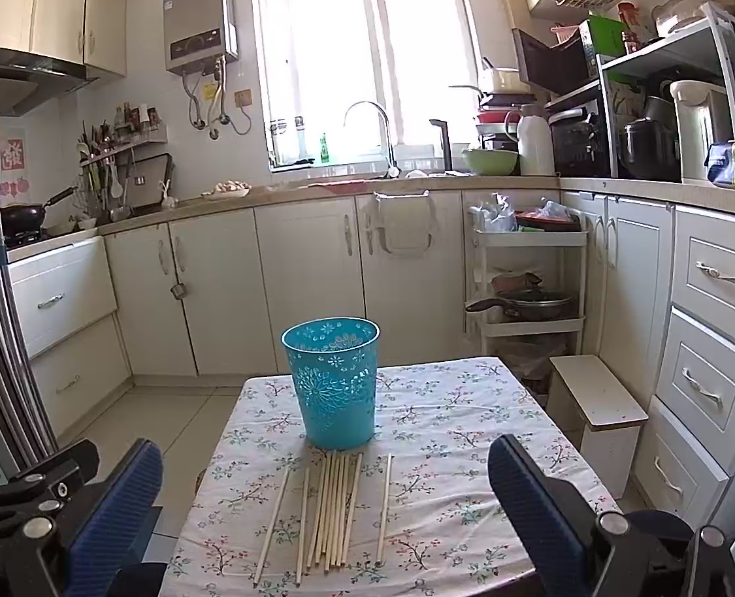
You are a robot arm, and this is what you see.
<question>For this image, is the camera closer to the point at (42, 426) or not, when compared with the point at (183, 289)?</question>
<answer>yes</answer>
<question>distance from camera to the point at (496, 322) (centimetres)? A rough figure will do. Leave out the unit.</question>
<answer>120</answer>
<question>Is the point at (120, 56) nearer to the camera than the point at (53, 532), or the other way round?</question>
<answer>point at (53, 532)</answer>
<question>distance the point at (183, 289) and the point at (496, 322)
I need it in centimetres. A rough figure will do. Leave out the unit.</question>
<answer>117</answer>
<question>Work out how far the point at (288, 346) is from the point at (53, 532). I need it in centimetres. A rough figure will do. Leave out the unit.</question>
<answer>45</answer>
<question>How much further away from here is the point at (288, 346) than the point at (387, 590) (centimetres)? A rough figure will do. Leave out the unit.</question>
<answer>21</answer>
